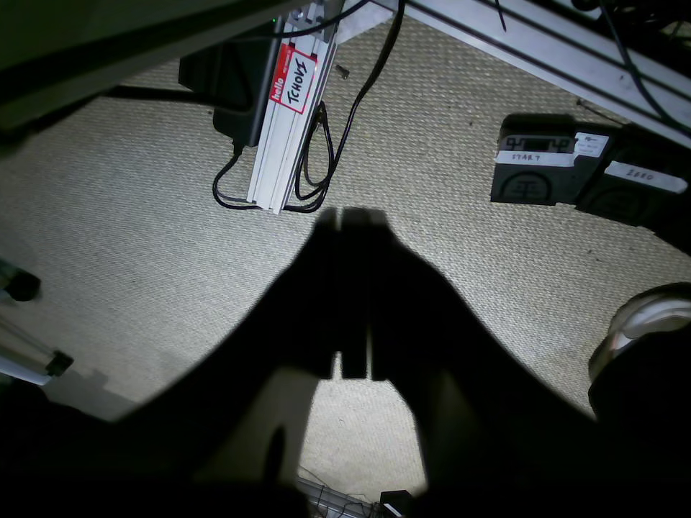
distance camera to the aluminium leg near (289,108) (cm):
54
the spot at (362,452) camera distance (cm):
117
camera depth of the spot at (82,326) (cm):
117
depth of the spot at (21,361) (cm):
140
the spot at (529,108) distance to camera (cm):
51
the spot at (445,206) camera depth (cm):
63
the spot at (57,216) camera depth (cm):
91
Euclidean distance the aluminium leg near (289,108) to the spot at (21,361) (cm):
147
